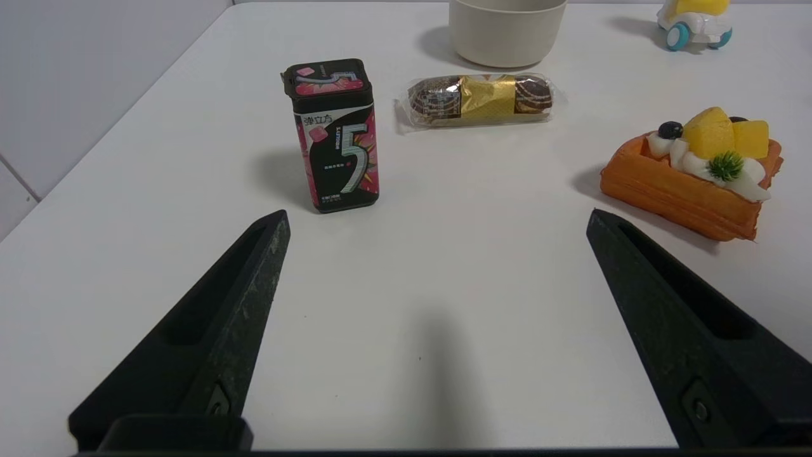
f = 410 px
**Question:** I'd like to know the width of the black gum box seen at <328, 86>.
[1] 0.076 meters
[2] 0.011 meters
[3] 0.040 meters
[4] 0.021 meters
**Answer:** [3] 0.040 meters

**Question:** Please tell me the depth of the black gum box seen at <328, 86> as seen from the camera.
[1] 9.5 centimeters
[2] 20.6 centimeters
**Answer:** [2] 20.6 centimeters

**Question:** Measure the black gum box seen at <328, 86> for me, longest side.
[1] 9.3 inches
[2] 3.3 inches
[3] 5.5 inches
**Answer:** [2] 3.3 inches

